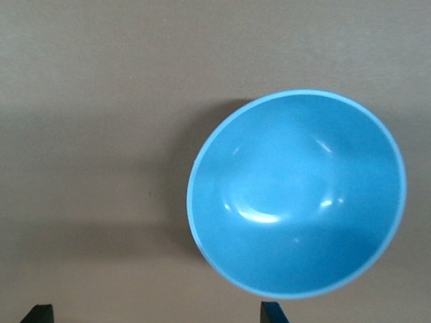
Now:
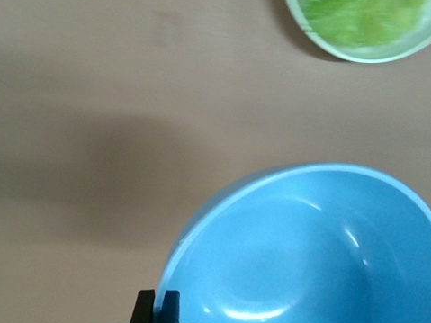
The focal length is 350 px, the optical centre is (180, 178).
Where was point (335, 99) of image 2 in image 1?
out of view
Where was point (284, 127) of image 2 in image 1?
out of view
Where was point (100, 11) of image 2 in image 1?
[387, 39]
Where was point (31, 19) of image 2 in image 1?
[306, 61]
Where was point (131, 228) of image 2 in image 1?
[406, 300]
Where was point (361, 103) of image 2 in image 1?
out of view
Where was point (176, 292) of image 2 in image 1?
on the gripper
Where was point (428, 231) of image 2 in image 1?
moved
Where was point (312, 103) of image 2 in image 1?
out of view
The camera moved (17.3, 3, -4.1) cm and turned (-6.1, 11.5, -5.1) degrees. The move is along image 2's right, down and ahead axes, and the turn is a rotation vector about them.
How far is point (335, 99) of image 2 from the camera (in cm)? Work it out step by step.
Same point in image 1: out of view, so can't triangulate
Depth ~ 36.0 cm
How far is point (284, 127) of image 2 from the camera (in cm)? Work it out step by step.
Same point in image 1: out of view, so can't triangulate
Depth ~ 36.2 cm
